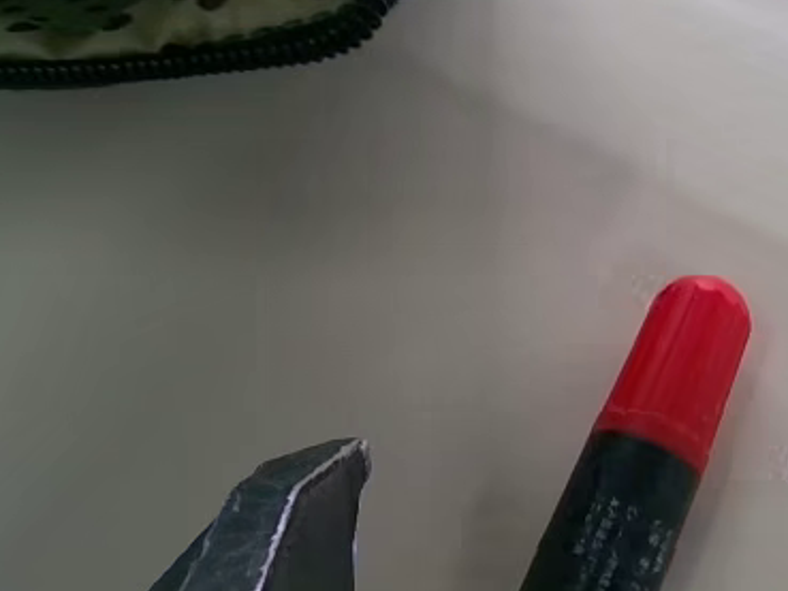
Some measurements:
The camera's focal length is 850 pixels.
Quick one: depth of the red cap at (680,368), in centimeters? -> 13 centimeters.
